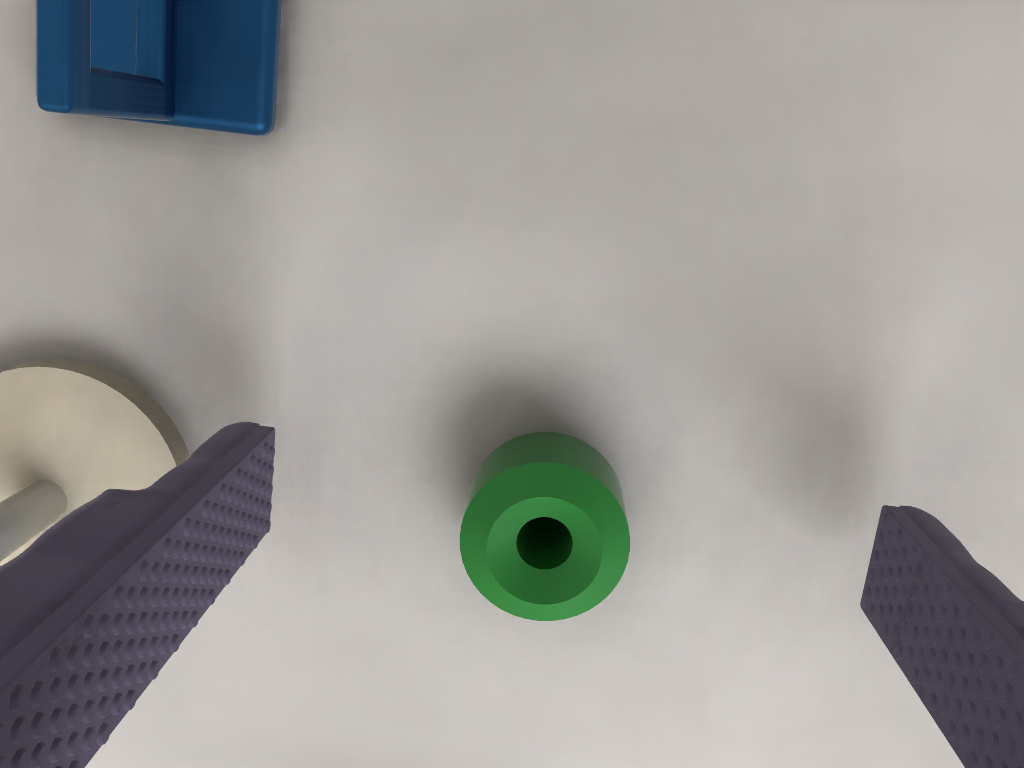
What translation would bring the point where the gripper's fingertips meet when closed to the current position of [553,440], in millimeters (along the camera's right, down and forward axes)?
(-3, -16, 7)

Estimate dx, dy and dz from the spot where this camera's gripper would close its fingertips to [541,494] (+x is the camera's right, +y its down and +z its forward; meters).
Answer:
(-0.006, -0.006, -0.011)

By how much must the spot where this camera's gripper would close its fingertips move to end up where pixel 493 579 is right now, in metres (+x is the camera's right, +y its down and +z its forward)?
(-0.016, 0.012, -0.006)

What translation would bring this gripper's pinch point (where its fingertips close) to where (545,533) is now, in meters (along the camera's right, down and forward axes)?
(-0.005, 0.006, 0.016)

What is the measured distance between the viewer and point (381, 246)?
0.691ft

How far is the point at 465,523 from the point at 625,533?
3.4 cm

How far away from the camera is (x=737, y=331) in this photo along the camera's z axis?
0.211m

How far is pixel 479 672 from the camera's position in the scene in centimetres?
23.4

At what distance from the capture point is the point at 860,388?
213 millimetres

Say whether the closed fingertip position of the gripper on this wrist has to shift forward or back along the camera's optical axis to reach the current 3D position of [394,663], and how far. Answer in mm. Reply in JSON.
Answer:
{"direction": "forward", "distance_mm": 29}

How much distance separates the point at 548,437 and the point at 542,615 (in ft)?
0.128

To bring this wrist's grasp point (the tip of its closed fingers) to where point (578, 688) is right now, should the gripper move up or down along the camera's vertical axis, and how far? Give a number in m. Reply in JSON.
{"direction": "down", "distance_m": 0.046}

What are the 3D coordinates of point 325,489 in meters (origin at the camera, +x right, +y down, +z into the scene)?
(-0.044, 0.025, 0.225)

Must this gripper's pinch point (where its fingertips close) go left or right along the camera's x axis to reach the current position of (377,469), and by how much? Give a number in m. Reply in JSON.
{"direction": "left", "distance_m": 0.044}

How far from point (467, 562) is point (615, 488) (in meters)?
0.035

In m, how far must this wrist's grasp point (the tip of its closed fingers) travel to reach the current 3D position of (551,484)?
0.014

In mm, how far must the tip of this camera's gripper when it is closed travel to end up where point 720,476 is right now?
39

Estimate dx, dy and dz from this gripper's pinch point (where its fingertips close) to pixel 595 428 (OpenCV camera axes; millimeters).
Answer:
(7, -18, 12)

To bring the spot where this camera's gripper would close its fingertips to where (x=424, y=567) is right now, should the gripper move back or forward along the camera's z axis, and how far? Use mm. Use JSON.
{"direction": "forward", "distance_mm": 23}

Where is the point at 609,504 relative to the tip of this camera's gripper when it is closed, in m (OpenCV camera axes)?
(0.008, -0.004, -0.008)
